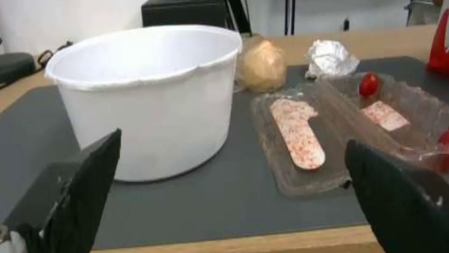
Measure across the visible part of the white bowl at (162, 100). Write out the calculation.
Real size ≈ 17.5 cm
Edge pixels: (69, 118), (232, 88)
Size in the image = √((232 - 69)² + (118 - 88)²) = 166 px
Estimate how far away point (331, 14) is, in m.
2.979
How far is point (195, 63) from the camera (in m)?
0.431
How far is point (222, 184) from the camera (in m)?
0.305
